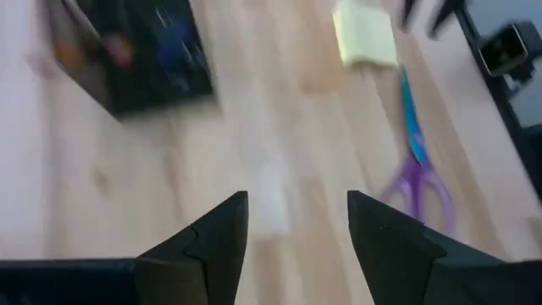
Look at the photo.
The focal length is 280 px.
- L/R offset to the scissors seen at 417,173 from the tips?
A. left: 140 millimetres
B. right: 140 millimetres
- B
- Distance from the jaw tips to the scissors seen at 417,173 along the approach axis?
A. 1744 millimetres
B. 168 millimetres
C. 799 millimetres
D. 366 millimetres
- B
